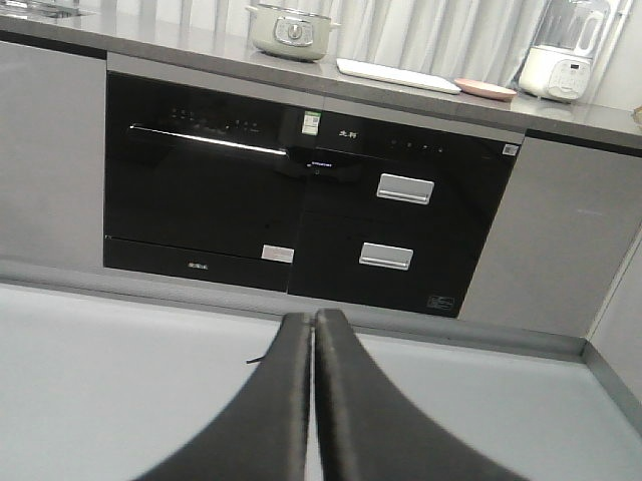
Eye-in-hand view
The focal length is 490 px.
pink plate pixel ... <487, 89>
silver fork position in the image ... Not in the image
tray position in the image ... <398, 75>
